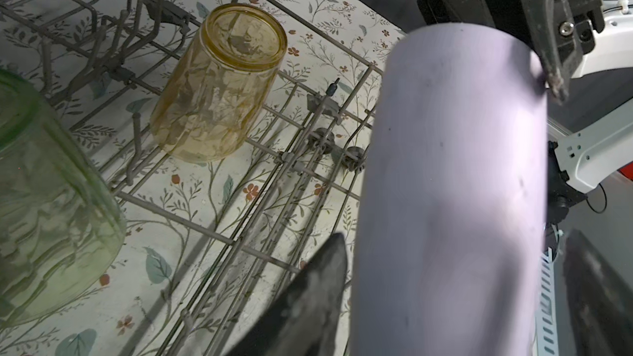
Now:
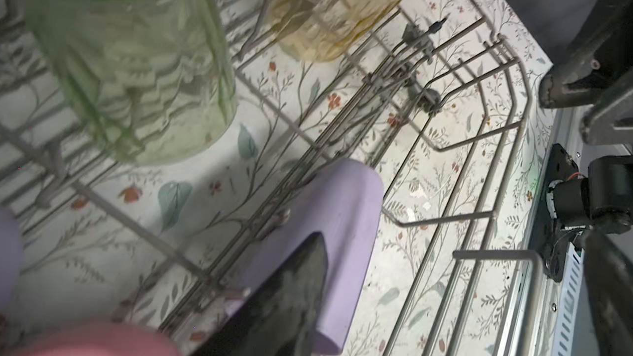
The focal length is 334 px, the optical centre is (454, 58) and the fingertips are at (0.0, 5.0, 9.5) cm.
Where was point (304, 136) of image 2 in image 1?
[221, 238]
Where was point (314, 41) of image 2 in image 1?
[209, 141]
